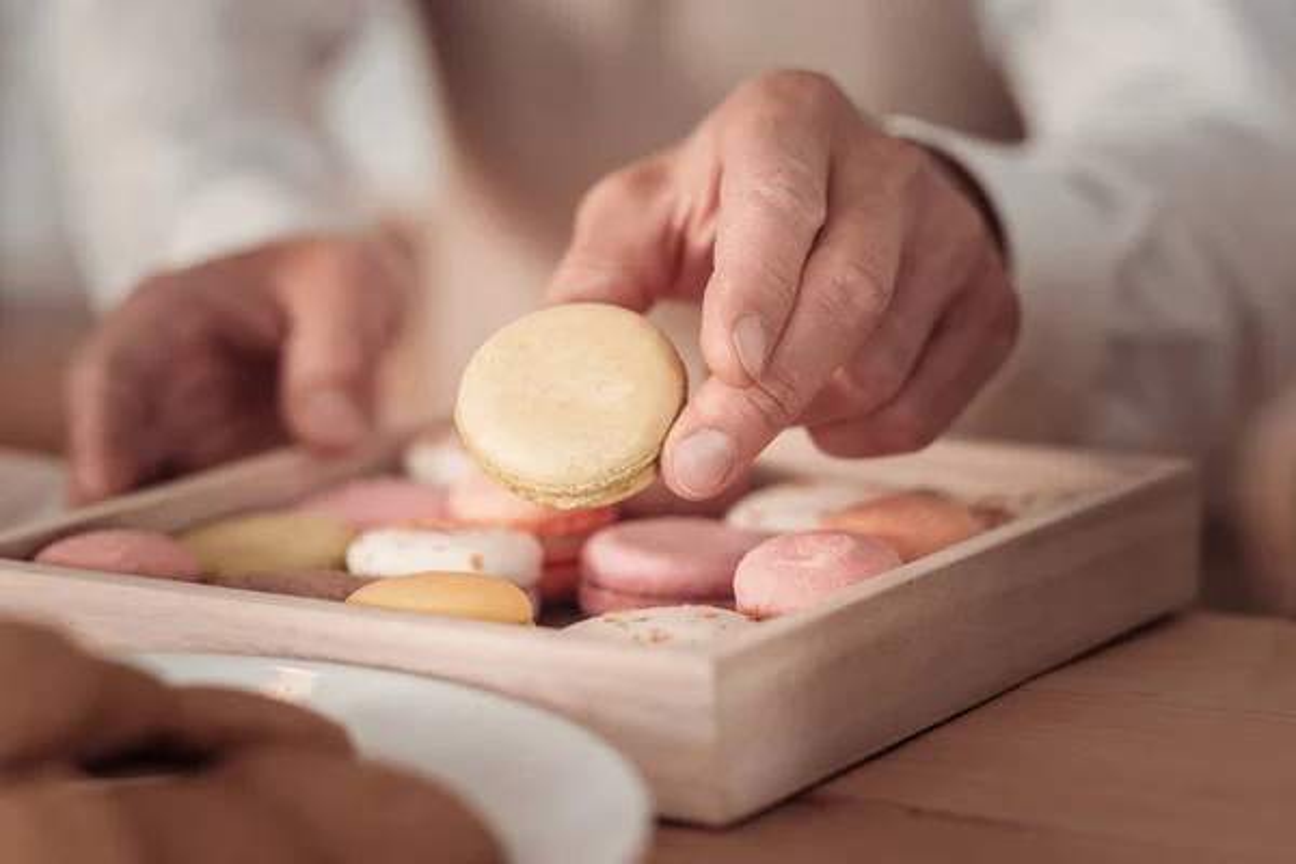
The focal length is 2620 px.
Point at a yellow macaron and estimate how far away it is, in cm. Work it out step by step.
Pixel: (573, 405)
Endpoints: (465, 439), (683, 368)
Size in the image = sqrt((683 - 465)**2 + (439 - 368)**2) = 229 px
Actual size ~ 4.7 cm
Distance from the camera = focal length * actual size / size in the image = 2620 * 4.7 / 229 = 53.8 cm
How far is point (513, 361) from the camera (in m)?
0.543
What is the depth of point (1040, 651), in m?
0.553
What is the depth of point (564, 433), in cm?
53.0
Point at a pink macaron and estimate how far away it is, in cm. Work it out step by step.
Pixel: (662, 564)
Endpoints: (582, 577), (763, 538)
Size in the image = sqrt((763 - 582)**2 + (577 - 538)**2) = 185 px
Actual size ~ 4.0 cm
Distance from the camera = focal length * actual size / size in the image = 2620 * 4.0 / 185 = 56.6 cm
